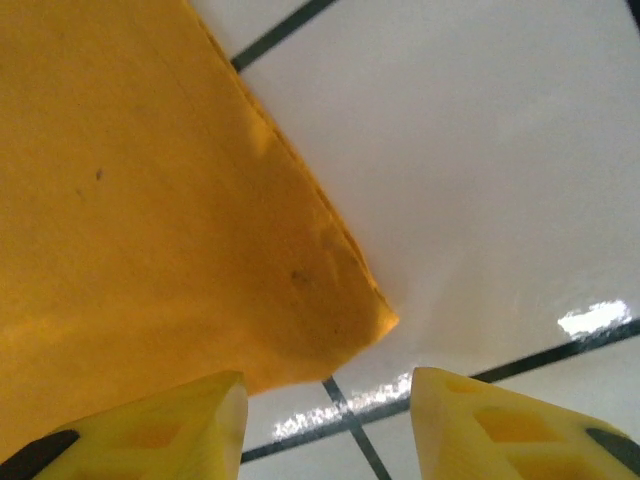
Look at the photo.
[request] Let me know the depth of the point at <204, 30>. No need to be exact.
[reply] About 10 cm from the camera.
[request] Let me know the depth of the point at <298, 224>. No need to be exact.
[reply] About 10 cm from the camera.
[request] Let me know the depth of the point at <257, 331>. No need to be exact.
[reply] About 11 cm from the camera.
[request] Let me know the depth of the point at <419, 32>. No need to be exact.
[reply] About 9 cm from the camera.
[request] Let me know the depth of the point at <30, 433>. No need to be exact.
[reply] About 15 cm from the camera.
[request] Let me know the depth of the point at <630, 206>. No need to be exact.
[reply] About 8 cm from the camera.
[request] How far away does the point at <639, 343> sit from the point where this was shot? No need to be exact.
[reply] Looks like 9 cm.
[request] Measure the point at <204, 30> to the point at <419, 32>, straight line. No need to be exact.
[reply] approx 5 cm
